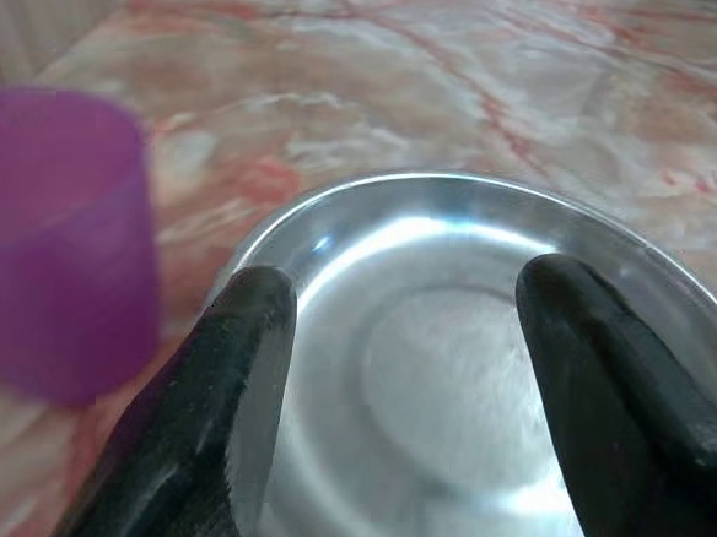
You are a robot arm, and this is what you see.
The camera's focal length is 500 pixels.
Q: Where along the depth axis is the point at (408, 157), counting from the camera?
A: The camera is 12.0 inches from the point at (408, 157).
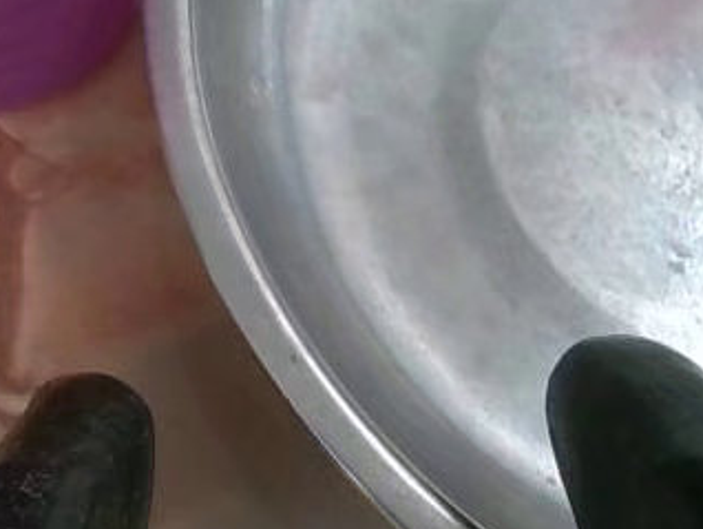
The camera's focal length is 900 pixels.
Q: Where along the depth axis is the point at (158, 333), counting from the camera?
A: The camera is 5.1 inches from the point at (158, 333).
